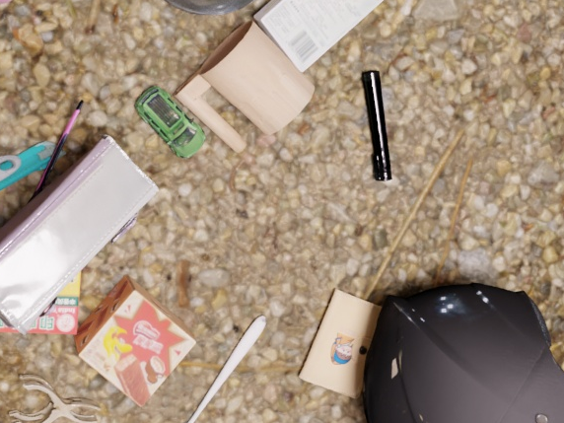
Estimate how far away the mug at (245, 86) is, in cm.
101.5
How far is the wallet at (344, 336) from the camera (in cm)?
107.8
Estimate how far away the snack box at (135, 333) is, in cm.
100.4
